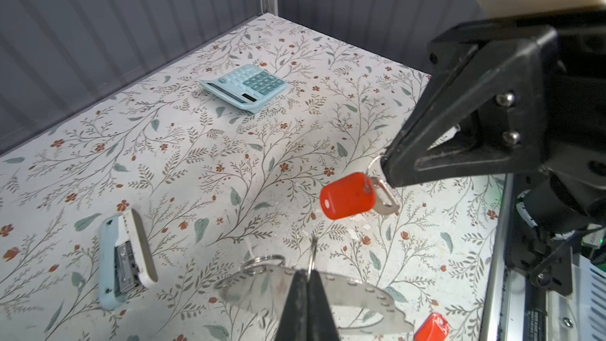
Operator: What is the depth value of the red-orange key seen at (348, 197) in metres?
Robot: 0.126 m
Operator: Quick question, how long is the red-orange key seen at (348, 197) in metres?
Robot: 0.030 m
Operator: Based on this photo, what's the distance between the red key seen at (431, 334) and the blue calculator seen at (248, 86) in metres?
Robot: 0.466 m
